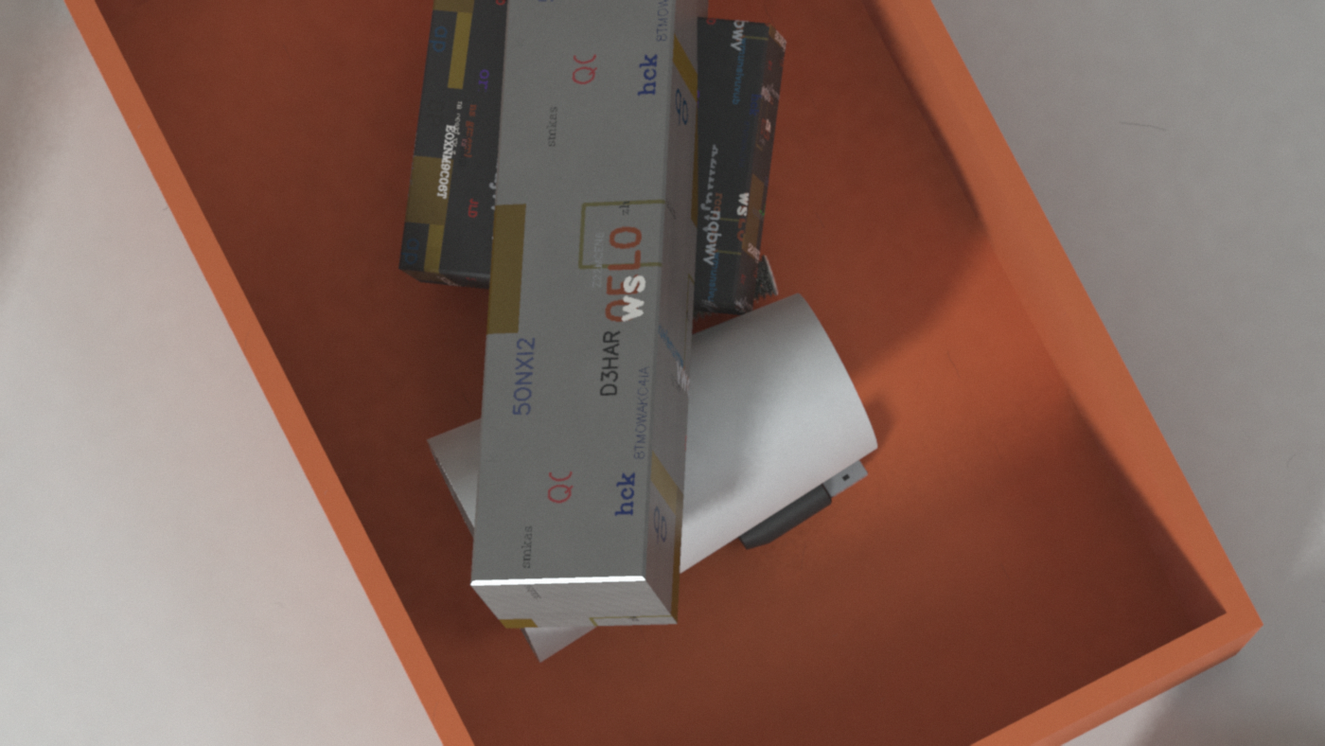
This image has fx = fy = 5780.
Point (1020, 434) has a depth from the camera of 155 centimetres.
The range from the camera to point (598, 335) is 147 centimetres.
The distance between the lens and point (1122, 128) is 157 centimetres.
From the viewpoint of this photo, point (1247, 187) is 157 centimetres away.
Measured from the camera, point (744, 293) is 152 centimetres away.
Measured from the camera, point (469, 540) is 155 centimetres away.
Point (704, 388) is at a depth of 150 centimetres.
